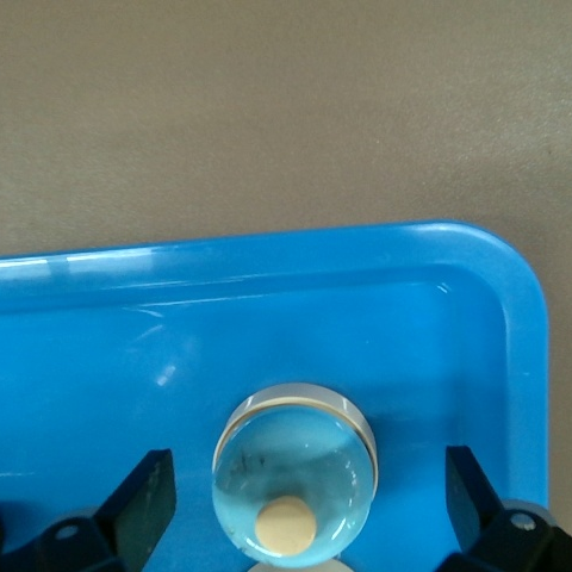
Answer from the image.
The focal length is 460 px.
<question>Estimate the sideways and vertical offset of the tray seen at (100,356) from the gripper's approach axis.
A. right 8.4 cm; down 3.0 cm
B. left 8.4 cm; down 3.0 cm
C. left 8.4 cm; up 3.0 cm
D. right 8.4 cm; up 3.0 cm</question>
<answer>C</answer>
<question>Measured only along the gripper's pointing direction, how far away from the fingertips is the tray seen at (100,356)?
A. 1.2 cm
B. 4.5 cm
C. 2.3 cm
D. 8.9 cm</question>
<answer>C</answer>
